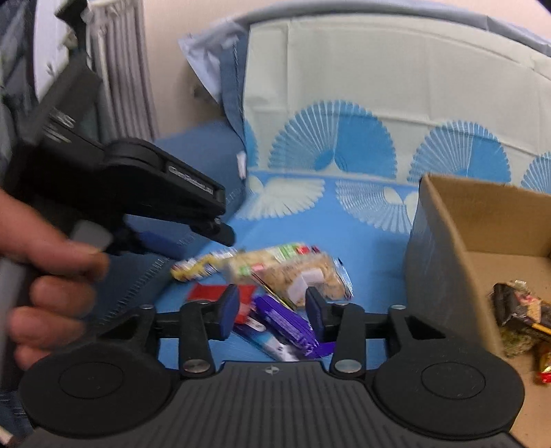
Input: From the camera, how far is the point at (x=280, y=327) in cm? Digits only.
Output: 23.6
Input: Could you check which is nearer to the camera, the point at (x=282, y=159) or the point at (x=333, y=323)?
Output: point at (x=333, y=323)
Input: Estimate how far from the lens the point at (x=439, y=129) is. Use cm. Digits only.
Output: 41.6
